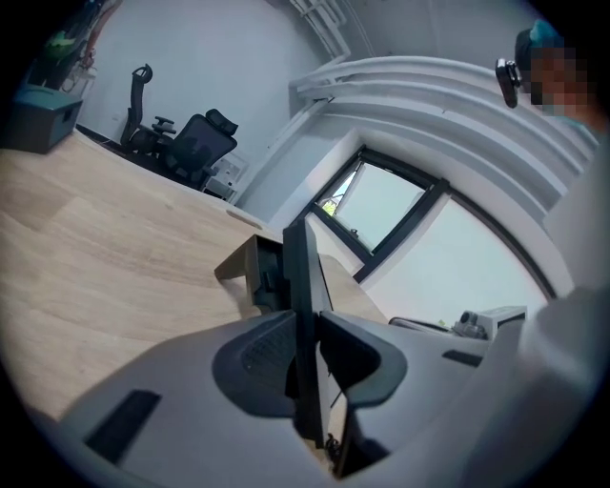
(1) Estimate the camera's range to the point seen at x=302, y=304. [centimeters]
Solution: Looks like 10.2 cm.
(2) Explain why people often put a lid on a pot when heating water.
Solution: A lid keeps the heat in, so the water boils sooner.
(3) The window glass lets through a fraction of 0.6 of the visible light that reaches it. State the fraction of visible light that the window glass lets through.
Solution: 0.6
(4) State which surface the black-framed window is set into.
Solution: The black-framed window is set into the white wall.
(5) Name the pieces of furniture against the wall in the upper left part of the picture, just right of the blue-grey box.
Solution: Black office chairs
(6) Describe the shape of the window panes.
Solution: Roughly rectangular
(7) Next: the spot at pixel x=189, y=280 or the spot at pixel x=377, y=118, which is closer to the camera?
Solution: Closer: the spot at pixel x=189, y=280
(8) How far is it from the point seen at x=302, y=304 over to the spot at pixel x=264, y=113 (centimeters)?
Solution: I get 221.4 cm.
